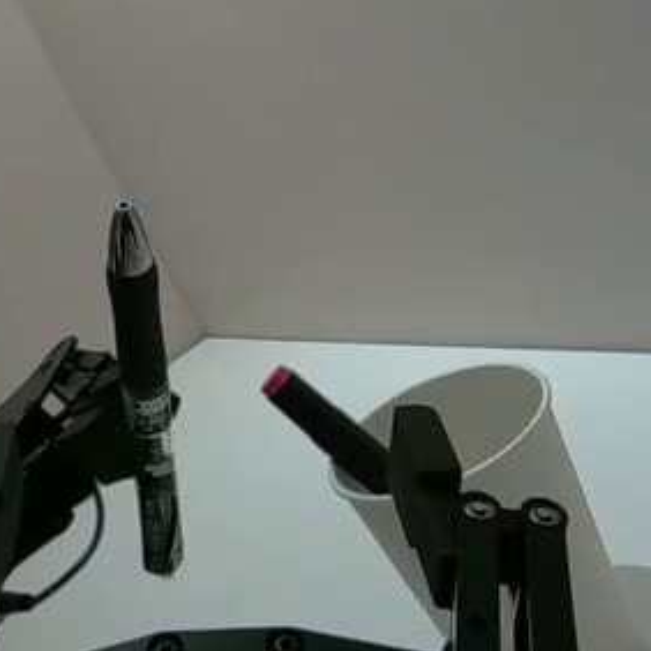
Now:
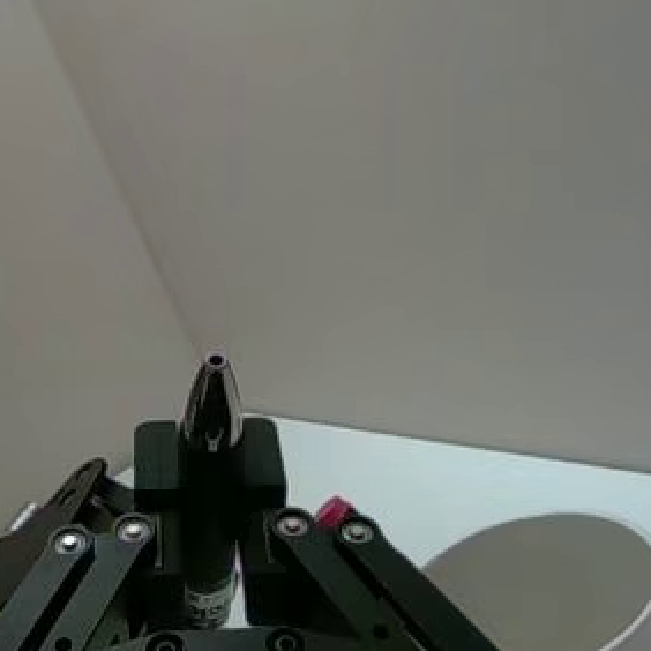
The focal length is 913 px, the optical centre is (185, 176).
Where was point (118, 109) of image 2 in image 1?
[85, 59]
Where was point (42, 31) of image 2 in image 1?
out of view
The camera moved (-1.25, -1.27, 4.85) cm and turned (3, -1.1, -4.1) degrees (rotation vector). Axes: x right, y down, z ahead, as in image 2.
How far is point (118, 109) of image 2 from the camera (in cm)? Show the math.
Match in image 1: (85, 59)
Lens distortion: small
Without the rotation = (85, 59) rotated by (-3, 1.1, 4.1) degrees = (110, 101)
Parallax in x = 110 - 118 = -8 px, too small to triangulate
Estimated depth ≈ 93.8 cm
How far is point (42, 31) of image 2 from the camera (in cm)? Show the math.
Match in image 1: out of view, so can't triangulate
Estimated depth ≈ 100.9 cm
